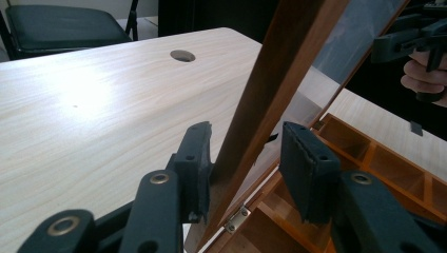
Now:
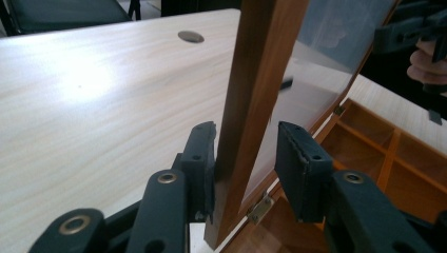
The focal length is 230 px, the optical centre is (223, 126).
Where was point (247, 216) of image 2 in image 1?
[223, 226]
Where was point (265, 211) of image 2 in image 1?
[241, 221]
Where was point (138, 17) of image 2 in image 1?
[135, 34]
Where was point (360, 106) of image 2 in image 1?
[339, 121]
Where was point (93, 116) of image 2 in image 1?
[87, 134]
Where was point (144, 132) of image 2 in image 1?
[135, 148]
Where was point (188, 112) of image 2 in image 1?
[177, 128]
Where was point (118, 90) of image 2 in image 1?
[112, 108]
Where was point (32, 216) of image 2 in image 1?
[27, 230]
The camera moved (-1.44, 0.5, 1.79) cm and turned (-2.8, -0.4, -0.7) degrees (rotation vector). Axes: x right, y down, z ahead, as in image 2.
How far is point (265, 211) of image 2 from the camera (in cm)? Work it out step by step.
Same point in image 1: (241, 221)
Lens distortion: small
Corrected for the turn = (241, 221) rotated by (2.8, 0.4, 0.7) degrees = (241, 208)
Disparity in x = 241 - 265 = -24 px
Pixels from centre = 241 - 223 = 18 px
Depth = (focal length * move right - pixels from centre * move ahead) / disparity = (230 * (-1.44) - 18 * 1.79) / (-24) = (-331.2 - 32.22) / (-24) = -363.42 / (-24) = 15.1 cm
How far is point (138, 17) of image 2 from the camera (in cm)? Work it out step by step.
Same point in image 1: (135, 34)
Lens distortion: small
Corrected for the turn = (135, 34) rotated by (2.8, 0.4, 0.7) degrees = (136, 20)
Disparity in y = 20 - 17 = 3 px, too small to triangulate
Depth by eye: about 97.1 cm
